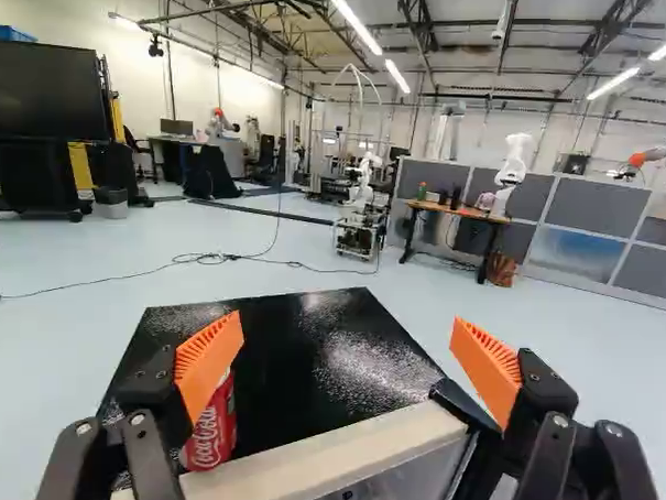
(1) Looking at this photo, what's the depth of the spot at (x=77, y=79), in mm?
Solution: About 2736 mm.
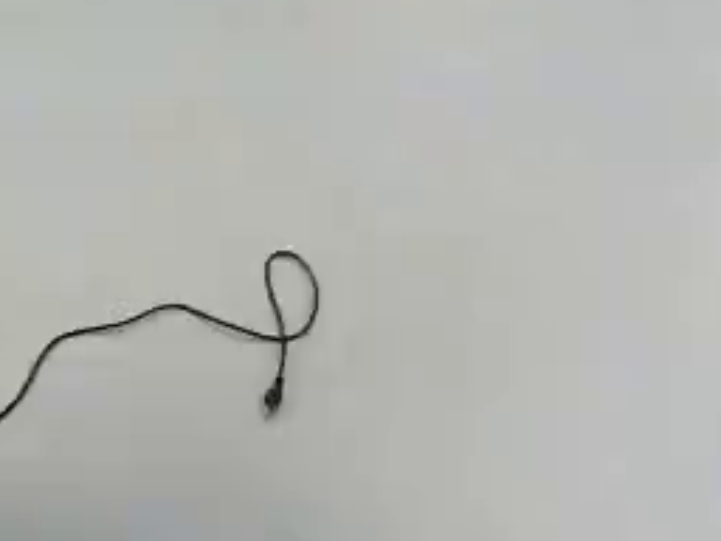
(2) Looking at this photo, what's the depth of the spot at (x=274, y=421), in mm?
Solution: About 1028 mm.
